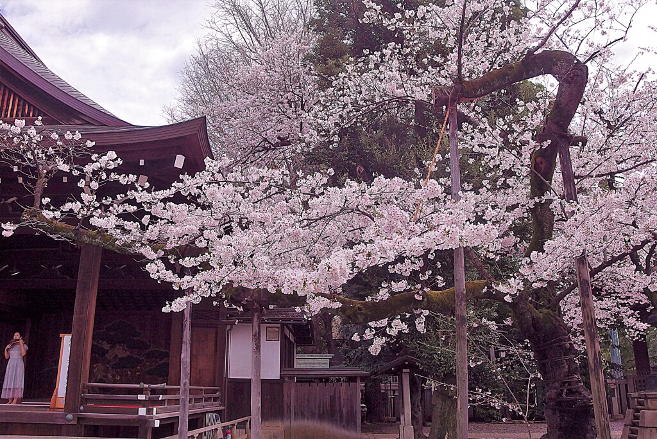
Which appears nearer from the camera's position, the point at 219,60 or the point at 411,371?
the point at 411,371

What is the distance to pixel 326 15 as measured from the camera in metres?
17.8

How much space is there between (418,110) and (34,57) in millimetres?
9806

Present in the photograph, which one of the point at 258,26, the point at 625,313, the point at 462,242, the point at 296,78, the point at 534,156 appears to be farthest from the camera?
the point at 258,26

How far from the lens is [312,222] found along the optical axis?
7.45m

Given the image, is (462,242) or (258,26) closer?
(462,242)

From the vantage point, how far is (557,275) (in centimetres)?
802

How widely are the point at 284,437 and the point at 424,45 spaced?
1184 centimetres

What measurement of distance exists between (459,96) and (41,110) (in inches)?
287

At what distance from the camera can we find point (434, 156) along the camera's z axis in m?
5.89

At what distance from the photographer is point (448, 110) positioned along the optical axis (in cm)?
625

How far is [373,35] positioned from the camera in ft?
56.0

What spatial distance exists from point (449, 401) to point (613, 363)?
24.6 feet

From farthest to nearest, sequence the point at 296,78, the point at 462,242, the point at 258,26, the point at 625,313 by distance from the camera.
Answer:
1. the point at 258,26
2. the point at 296,78
3. the point at 625,313
4. the point at 462,242

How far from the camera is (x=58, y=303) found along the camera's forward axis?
11516mm

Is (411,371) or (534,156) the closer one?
(534,156)

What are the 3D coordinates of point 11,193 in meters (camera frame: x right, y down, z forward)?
(-5.42, -0.45, 8.57)

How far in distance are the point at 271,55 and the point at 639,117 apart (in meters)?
11.8

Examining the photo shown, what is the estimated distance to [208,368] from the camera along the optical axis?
11500mm

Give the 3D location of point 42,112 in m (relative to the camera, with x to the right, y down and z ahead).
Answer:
(-5.13, -1.92, 8.98)

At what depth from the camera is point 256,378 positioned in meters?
8.50

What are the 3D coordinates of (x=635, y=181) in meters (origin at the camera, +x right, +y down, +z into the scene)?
(4.59, -0.57, 7.49)

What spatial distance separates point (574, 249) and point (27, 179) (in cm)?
838
